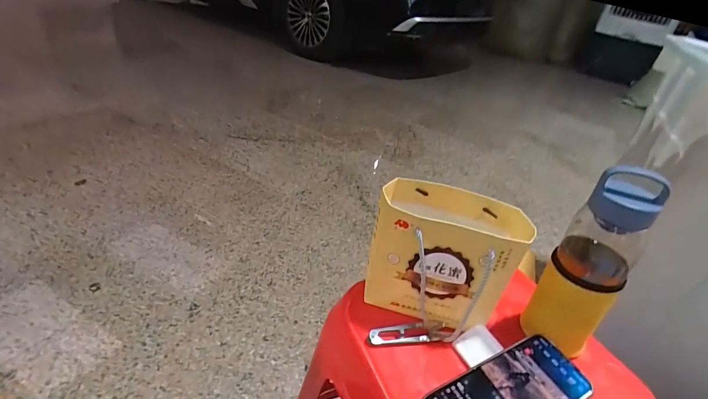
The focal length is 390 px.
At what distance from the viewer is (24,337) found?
2.853ft

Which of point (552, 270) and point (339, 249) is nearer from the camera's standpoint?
point (552, 270)

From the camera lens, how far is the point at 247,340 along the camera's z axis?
3.153 feet

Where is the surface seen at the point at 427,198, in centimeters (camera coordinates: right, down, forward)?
(9.0, -0.1, 47.7)

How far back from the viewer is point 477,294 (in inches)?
17.23

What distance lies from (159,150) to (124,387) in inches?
40.59

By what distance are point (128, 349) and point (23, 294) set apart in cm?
31.9

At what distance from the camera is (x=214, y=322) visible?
0.98 meters

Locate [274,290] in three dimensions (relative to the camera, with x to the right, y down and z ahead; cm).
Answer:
(-22.7, 25.8, 110.4)

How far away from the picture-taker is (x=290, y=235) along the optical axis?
129.5 centimetres

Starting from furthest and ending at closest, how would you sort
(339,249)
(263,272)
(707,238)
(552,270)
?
(339,249), (263,272), (707,238), (552,270)

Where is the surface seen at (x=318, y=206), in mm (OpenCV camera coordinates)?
(-132, 27, 1443)

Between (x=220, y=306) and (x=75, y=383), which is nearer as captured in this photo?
(x=75, y=383)

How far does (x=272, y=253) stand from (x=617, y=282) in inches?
38.27

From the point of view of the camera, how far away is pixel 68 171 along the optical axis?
133.0cm

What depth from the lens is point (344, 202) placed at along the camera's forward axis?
1485mm

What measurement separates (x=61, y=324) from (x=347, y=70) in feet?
6.96

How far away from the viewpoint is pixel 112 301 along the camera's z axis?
982mm

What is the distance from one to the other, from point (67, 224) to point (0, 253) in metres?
0.16

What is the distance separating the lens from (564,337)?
45.5 centimetres

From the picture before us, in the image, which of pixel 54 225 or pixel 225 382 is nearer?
pixel 225 382

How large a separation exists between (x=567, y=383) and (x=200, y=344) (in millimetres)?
814

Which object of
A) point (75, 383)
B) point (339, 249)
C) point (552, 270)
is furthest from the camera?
point (339, 249)
